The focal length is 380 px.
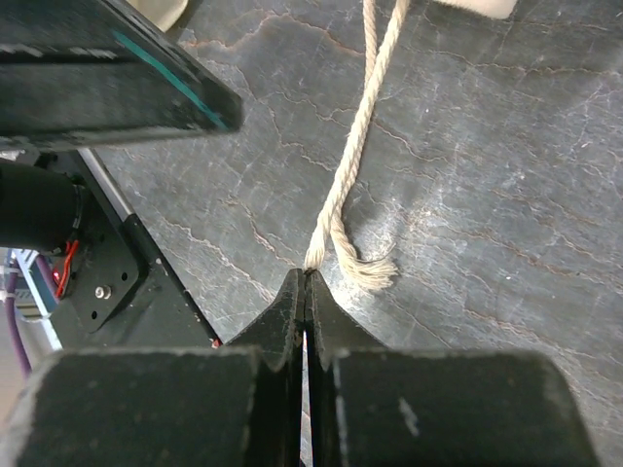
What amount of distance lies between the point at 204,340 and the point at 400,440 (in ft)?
0.754

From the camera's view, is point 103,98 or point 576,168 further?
point 576,168

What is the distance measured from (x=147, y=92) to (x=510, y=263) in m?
0.163

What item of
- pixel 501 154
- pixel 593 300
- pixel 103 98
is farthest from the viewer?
pixel 501 154

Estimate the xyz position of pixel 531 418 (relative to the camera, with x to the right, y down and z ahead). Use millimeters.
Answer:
(18, 15, 31)

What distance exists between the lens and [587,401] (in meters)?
0.155

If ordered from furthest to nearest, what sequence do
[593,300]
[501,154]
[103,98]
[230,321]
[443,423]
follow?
[230,321]
[501,154]
[593,300]
[103,98]
[443,423]

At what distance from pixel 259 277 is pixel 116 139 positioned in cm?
13.4

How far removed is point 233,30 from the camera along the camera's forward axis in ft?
0.875

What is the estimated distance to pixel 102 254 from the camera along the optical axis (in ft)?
0.922

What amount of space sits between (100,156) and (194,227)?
0.411 feet

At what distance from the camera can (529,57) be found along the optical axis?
181mm

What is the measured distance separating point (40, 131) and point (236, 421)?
10.9 centimetres

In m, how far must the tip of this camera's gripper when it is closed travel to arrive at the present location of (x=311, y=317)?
0.051

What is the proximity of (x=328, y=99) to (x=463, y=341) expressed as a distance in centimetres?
15.2

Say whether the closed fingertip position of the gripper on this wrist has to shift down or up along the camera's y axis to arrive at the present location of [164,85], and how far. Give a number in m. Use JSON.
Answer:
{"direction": "up", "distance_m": 0.063}

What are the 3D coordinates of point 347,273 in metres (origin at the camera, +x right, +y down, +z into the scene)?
(0.020, 0.021, 0.202)

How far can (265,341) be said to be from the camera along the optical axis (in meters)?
0.083

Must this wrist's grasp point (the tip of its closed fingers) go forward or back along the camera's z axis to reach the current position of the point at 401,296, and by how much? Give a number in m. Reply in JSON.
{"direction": "forward", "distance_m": 0.044}

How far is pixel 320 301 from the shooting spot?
0.111 meters

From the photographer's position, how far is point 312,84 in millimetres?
232

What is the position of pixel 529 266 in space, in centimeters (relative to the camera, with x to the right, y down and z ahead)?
(9.9, 1.4, 17.0)

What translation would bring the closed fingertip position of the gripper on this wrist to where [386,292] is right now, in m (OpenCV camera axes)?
(0.042, 0.012, 0.047)

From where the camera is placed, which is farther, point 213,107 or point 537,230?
point 537,230

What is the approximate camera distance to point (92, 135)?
4.25 inches

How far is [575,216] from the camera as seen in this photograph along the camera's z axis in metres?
0.165

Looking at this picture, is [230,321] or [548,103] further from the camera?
[230,321]
